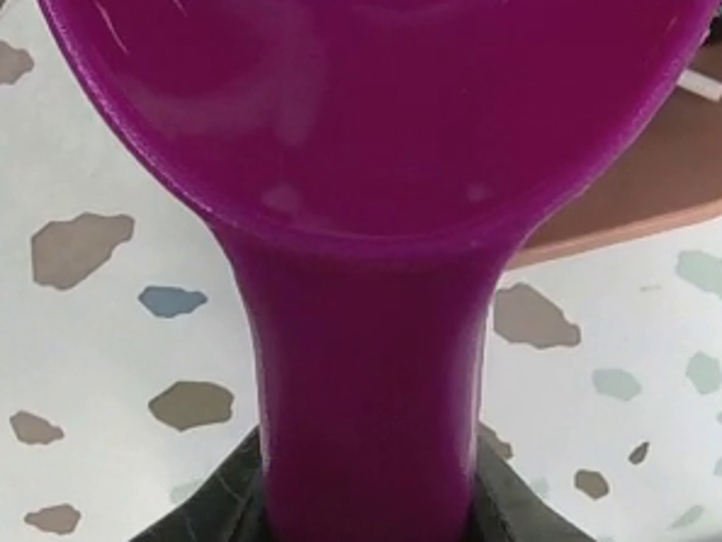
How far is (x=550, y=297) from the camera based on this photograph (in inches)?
7.11

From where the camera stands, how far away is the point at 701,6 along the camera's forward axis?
3.07 inches

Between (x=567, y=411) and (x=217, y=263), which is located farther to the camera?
(x=567, y=411)

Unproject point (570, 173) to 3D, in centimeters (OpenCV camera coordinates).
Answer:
(1.8, -0.8, 8.2)

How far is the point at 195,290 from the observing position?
173 millimetres

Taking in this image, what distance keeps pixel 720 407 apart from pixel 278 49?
0.479 ft

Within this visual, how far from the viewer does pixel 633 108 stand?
0.265ft

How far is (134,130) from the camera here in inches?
3.25

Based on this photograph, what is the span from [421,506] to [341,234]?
0.033m

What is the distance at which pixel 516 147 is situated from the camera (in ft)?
0.275

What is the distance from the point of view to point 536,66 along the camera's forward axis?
0.086 metres

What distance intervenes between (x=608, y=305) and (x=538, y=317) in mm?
14

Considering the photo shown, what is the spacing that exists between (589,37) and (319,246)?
0.097 feet

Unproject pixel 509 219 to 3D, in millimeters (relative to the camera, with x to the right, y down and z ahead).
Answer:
(13, -4, 82)

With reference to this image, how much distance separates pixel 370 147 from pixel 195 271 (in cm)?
9.1

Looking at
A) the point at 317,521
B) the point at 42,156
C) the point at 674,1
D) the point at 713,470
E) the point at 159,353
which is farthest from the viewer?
the point at 713,470

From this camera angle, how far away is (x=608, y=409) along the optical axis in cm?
19.6

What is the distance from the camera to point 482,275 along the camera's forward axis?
0.085 metres

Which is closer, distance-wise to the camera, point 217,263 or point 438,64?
point 438,64

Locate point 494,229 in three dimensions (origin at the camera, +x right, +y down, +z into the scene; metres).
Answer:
(0.011, -0.003, 0.082)

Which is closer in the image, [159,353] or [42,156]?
[42,156]

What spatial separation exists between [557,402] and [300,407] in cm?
11.2

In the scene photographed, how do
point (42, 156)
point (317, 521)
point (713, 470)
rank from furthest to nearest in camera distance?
point (713, 470) > point (42, 156) > point (317, 521)
